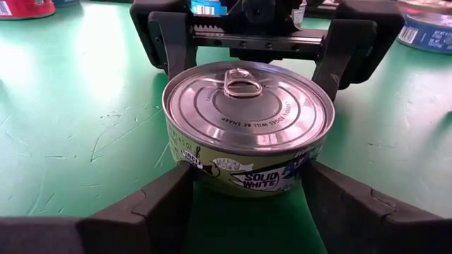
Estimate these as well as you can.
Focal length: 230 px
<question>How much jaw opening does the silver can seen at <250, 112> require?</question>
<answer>Looks like 7.4 centimetres.</answer>
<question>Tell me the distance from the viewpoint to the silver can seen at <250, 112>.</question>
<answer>10.2 centimetres from the camera.</answer>
